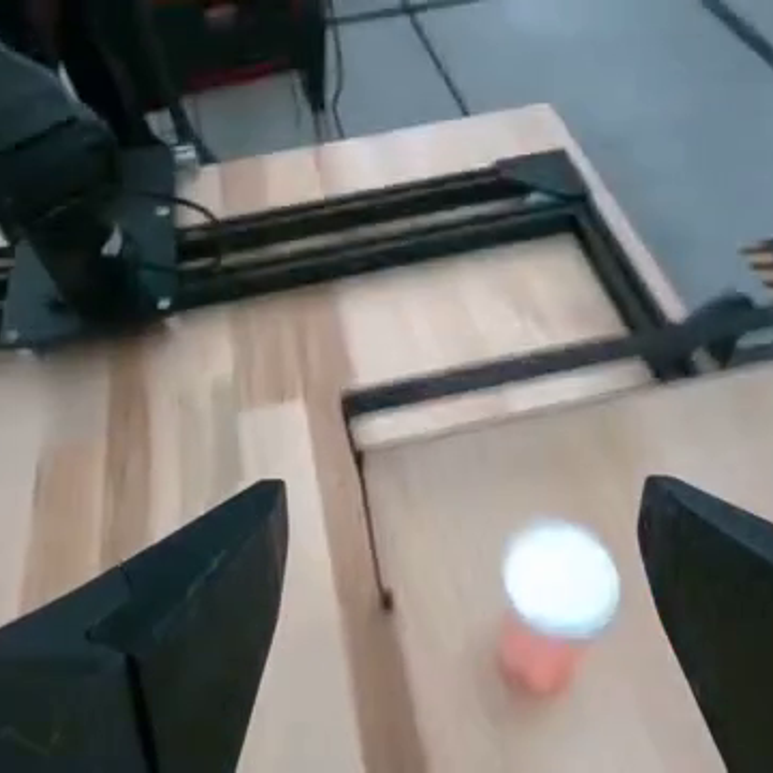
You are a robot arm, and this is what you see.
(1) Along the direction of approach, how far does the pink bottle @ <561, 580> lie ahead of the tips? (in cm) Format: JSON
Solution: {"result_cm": 4.0}
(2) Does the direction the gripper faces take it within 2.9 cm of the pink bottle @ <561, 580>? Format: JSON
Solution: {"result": false}
